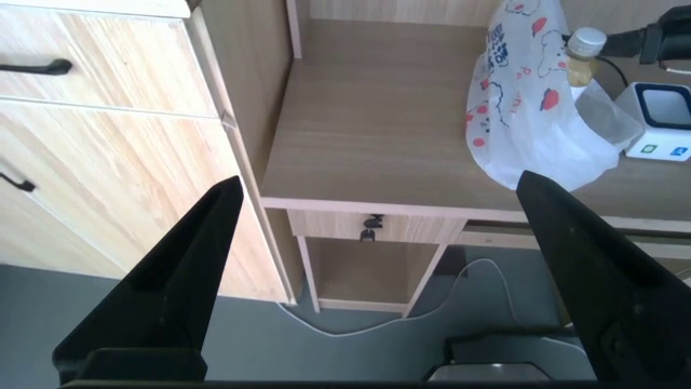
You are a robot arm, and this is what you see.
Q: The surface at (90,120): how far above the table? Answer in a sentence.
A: Measured up from the table, the surface at (90,120) is at 3.3 inches.
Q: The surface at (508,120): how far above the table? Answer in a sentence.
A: The surface at (508,120) is 2.6 inches above the table.
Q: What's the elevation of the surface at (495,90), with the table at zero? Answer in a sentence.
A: The surface at (495,90) is 3.0 inches above the table.
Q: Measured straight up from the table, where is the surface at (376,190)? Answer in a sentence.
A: Relative to the table, the height of the surface at (376,190) is 0.0 inches.
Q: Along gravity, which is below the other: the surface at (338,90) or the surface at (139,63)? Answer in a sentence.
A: The one that's lower is the surface at (338,90).
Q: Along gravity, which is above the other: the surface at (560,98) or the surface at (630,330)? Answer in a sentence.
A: The one that's higher is the surface at (630,330).
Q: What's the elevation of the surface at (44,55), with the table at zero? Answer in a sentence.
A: The surface at (44,55) is 7.2 inches above the table.
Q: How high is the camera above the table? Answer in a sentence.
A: The camera is 17.0 inches above the table.
